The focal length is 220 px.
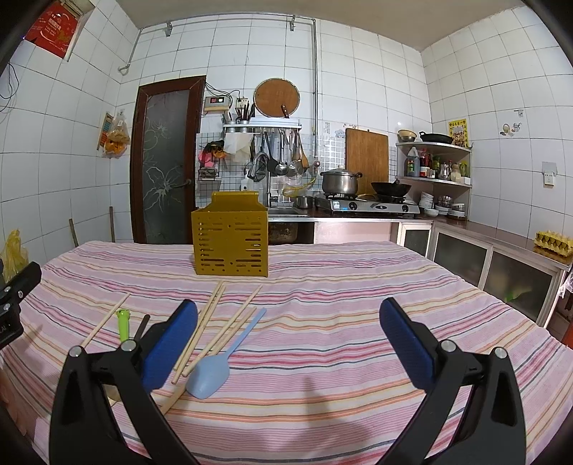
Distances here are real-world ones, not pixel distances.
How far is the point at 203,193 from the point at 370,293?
5.197ft

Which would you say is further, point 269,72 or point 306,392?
point 269,72

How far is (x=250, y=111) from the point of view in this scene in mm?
1537

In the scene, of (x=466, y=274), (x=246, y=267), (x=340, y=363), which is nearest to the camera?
(x=340, y=363)

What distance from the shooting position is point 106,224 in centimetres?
147.4

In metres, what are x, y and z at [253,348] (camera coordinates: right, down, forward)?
(-0.038, 0.131, 0.228)

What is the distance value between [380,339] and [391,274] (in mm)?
221

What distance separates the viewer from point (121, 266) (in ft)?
1.350

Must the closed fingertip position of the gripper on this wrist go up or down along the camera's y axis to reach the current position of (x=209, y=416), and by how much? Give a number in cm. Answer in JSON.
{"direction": "down", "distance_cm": 11.8}

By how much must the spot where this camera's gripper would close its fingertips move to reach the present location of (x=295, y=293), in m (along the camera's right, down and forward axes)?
(0.013, 0.061, 0.228)

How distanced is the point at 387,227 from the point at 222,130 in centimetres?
141.8

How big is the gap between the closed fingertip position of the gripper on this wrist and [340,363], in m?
0.140

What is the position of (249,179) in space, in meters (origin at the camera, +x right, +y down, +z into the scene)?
(-0.284, -0.416, 1.614)

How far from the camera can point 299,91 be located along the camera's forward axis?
157.1 centimetres

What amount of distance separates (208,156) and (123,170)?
0.841 m

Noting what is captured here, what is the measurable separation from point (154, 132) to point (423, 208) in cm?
244.5

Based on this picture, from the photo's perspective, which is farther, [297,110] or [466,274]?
[297,110]

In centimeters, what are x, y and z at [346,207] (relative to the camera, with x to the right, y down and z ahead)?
(35.7, -16.8, 130.1)

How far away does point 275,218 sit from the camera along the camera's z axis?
1187 mm

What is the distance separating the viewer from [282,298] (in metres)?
0.346

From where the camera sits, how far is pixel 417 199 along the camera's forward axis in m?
1.870

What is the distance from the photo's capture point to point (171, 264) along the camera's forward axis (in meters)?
0.461

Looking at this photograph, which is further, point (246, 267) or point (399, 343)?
point (246, 267)

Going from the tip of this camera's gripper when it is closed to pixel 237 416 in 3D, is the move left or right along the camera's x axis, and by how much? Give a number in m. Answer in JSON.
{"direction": "left", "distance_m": 0.043}

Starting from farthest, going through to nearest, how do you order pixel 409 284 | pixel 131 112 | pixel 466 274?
pixel 131 112
pixel 466 274
pixel 409 284

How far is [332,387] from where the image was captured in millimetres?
172

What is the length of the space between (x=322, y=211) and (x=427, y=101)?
6.142 feet
